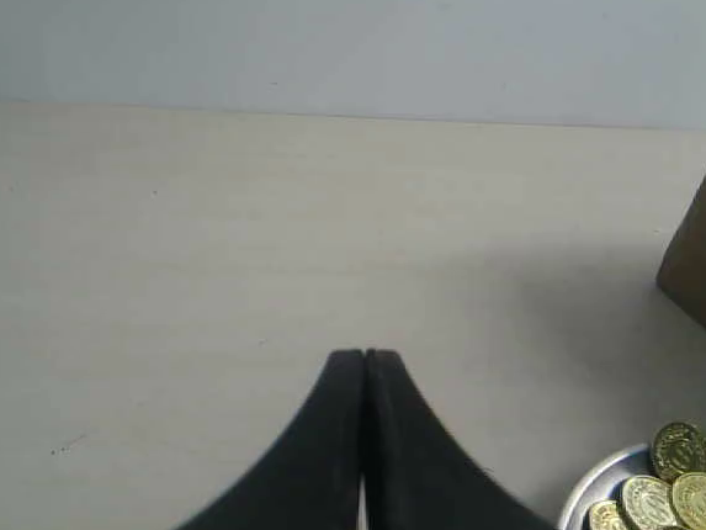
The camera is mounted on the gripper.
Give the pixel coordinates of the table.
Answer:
column 157, row 271
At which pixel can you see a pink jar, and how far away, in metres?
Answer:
No pink jar in this image.
